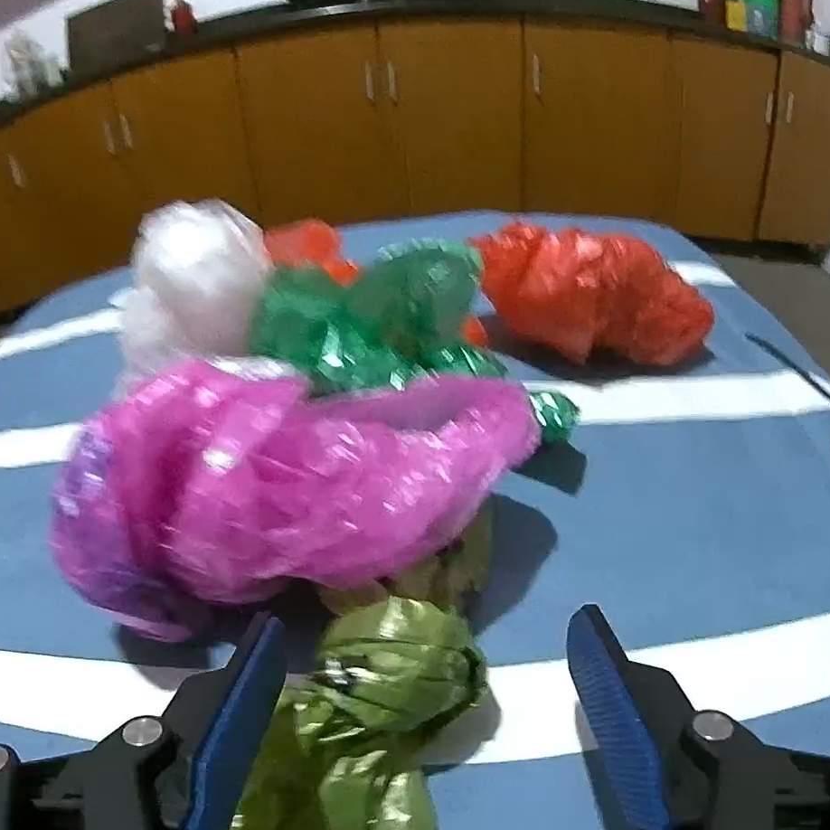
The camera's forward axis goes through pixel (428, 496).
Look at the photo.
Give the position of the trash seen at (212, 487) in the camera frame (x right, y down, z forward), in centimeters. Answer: (-5.0, 0.3, 12.2)
